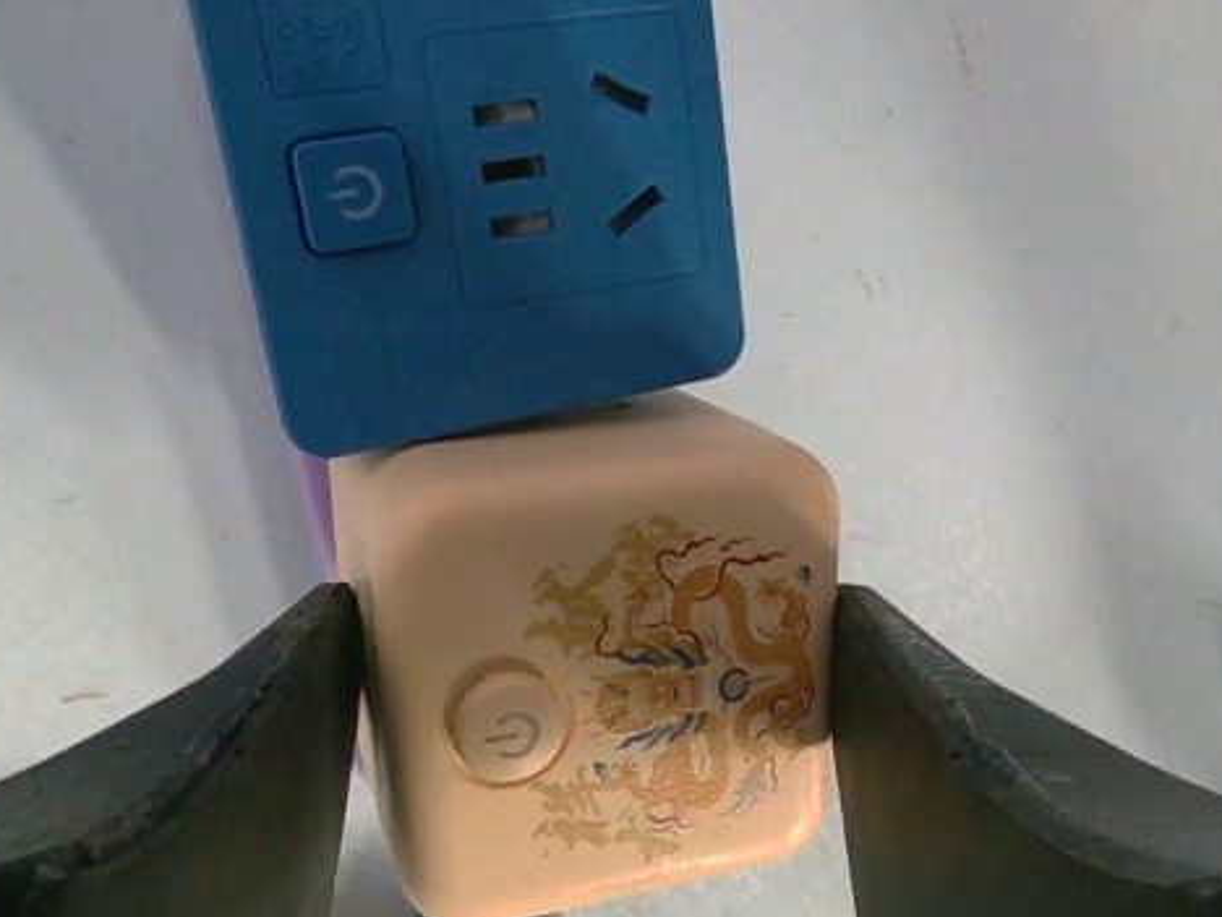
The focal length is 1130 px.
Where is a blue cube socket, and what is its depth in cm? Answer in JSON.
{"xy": [460, 48], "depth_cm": 12.5}
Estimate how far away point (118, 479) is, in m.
0.206
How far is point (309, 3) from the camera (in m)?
0.118
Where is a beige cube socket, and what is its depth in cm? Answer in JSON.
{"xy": [591, 549], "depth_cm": 12.7}
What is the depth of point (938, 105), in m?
0.258
